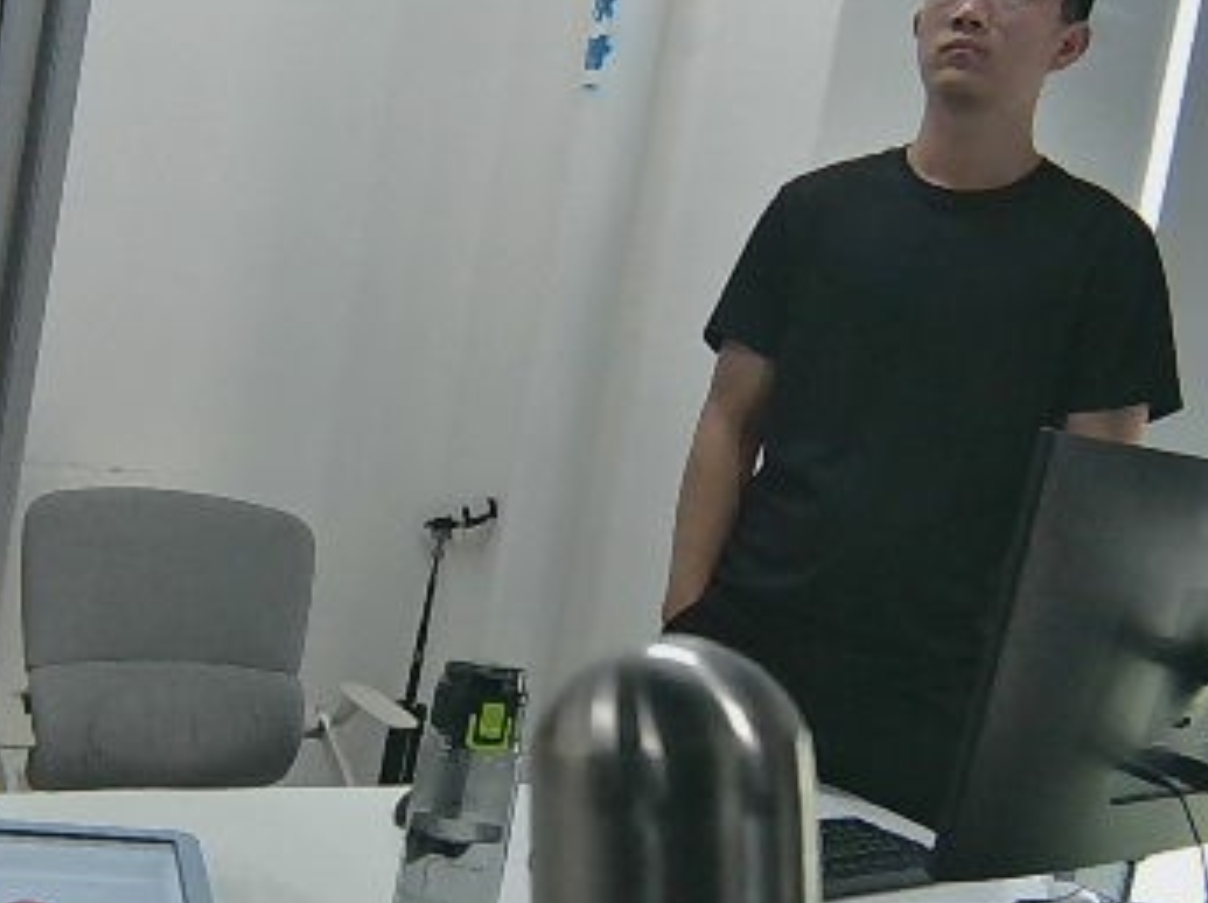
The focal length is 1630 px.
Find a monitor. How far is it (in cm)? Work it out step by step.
Position in the image: (1167, 575)
Endpoints: (1099, 864), (1192, 457)
Span in pixels = √((1192 − 1099)² + (864 − 457)²) = 417 px
Physical span ≈ 31.5 cm
Distance = focal length × physical span / span in pixels = 1630 × 31.5 / 417 = 123.1 cm
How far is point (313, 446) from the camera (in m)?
2.78
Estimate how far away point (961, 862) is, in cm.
111.5
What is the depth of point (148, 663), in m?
2.33
